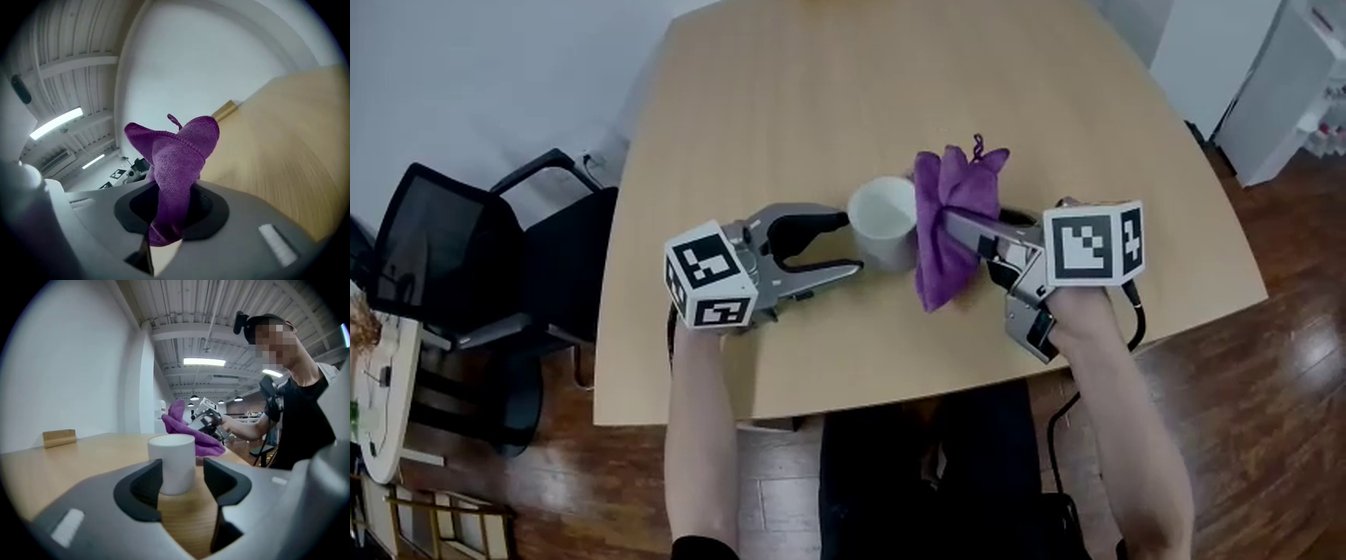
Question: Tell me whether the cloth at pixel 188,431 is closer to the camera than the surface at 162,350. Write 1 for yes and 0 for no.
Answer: 1

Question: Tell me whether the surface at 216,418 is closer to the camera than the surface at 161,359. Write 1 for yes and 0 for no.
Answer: 1

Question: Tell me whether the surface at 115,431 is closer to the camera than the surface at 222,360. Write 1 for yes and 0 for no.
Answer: 1

